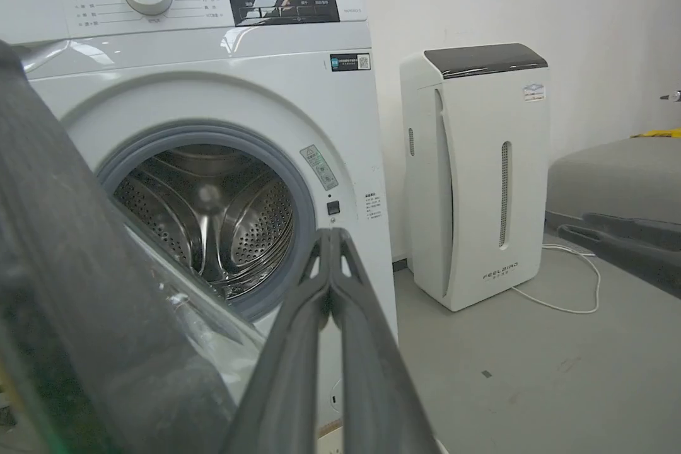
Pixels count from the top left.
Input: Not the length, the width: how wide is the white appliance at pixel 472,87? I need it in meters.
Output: Roughly 0.413 meters.
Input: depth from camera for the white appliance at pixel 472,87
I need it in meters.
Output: Roughly 0.747 meters.
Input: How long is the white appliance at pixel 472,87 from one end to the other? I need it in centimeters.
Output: 73.4 centimeters.
